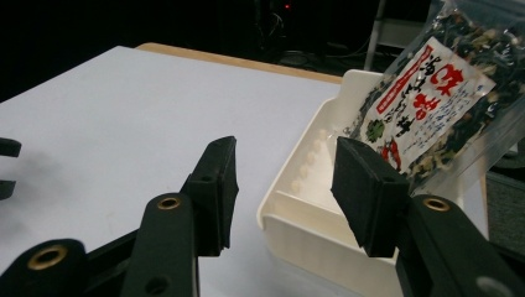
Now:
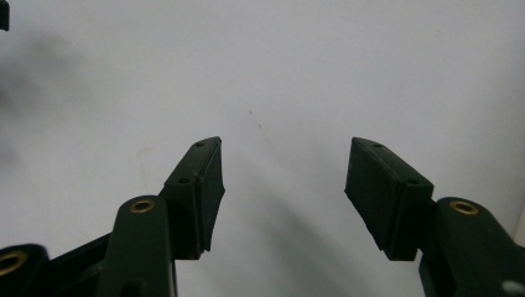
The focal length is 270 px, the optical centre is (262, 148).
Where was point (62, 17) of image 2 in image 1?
[45, 140]
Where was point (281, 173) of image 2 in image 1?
hidden
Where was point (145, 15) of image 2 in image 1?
[101, 134]
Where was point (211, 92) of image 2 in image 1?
[142, 176]
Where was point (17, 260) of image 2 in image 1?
on the gripper
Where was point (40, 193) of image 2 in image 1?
hidden
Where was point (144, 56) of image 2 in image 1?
[102, 160]
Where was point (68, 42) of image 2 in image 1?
[51, 156]
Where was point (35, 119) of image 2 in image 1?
[33, 205]
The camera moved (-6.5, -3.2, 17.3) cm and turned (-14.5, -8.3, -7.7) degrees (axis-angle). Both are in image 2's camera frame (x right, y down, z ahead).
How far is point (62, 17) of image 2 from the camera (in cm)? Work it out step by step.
In image 1: (45, 140)
Lens distortion: small
Corrected for the turn = (45, 140) rotated by (14.5, 8.3, 7.7) degrees = (101, 48)
Shift in x = 101 - 62 = 39 px
Pixels from centre = 101 - 262 = -161 px
Depth = (focal length × move right - pixels from centre × move ahead) / shift = (270 × (-6.5) - (-161) × 17.3) / 39 = (-1755 - (-2785.3)) / 39 = 1030.3 / 39 = 26.4 cm
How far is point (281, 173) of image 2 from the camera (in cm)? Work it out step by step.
In image 1: hidden, so can't triangulate
Estimated depth ≈ 15.1 cm
